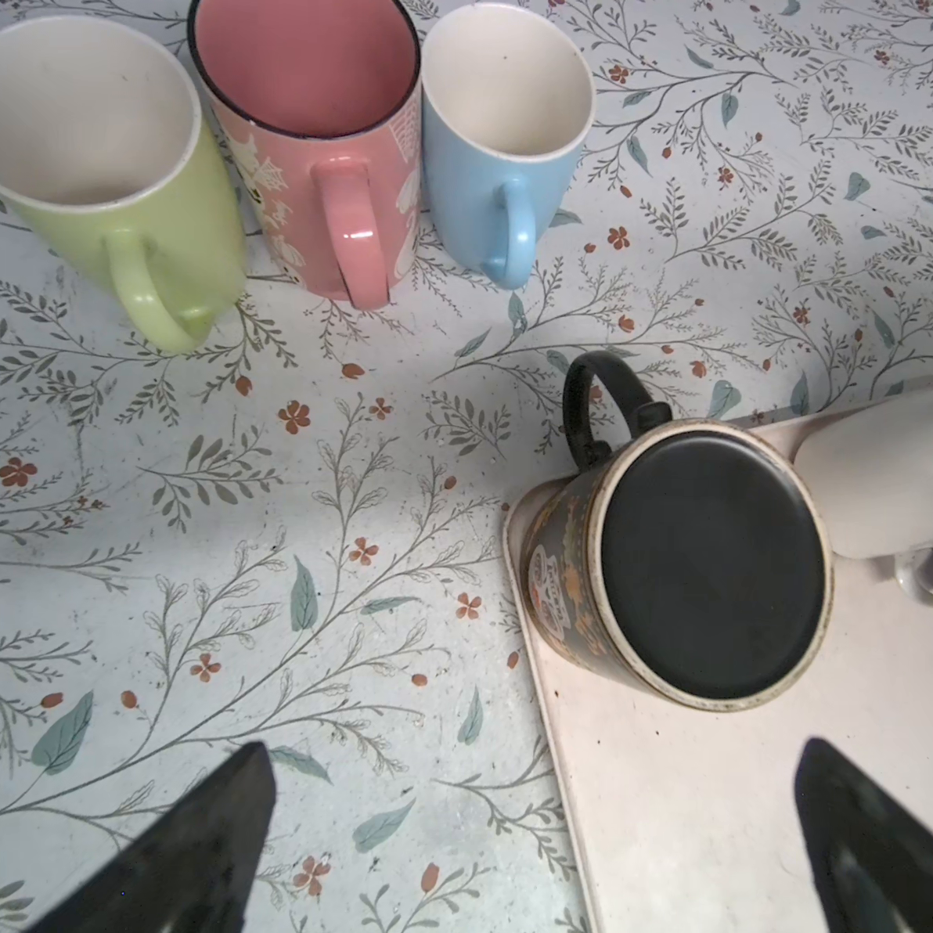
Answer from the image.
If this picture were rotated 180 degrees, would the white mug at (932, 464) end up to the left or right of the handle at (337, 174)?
Left.
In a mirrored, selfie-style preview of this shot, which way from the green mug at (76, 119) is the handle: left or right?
Left.
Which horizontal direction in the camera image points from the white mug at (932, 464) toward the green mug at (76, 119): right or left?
Left.
